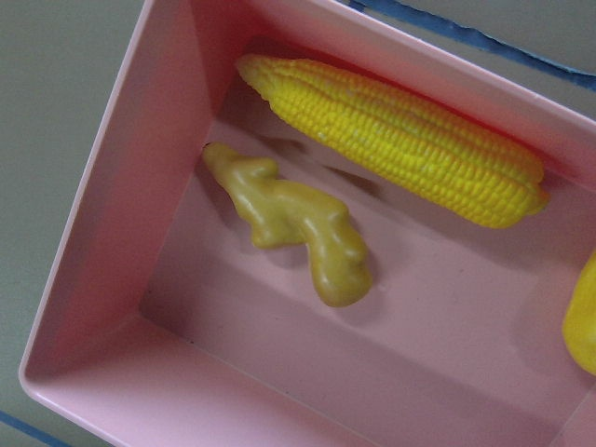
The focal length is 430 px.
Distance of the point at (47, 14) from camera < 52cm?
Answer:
Yes.
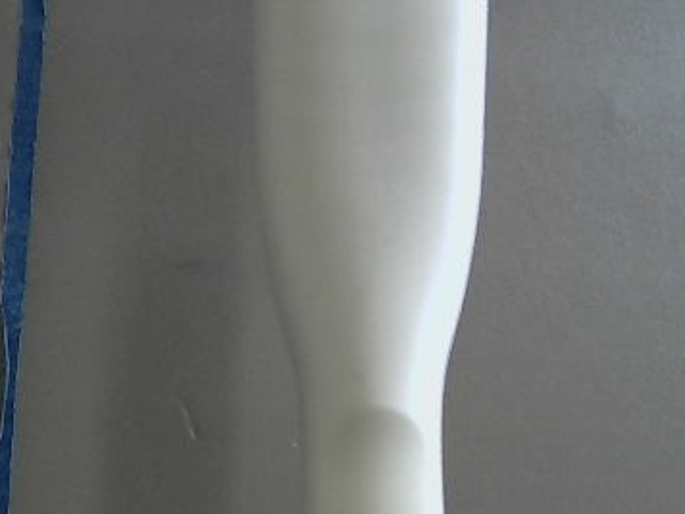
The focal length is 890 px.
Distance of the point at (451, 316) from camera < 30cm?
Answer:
Yes.
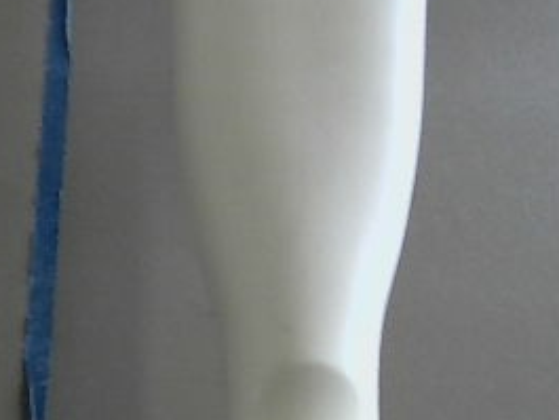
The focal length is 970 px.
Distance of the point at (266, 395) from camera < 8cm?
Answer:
No.
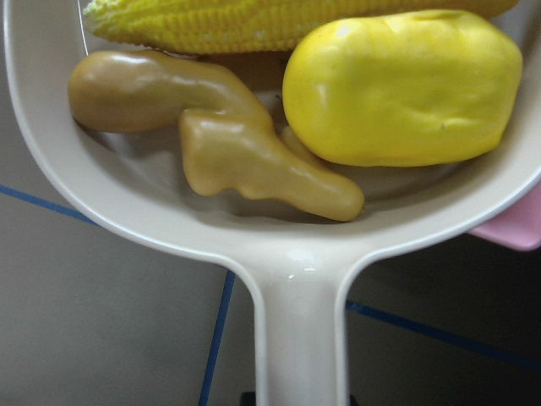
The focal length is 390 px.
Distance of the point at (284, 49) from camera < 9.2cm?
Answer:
No.
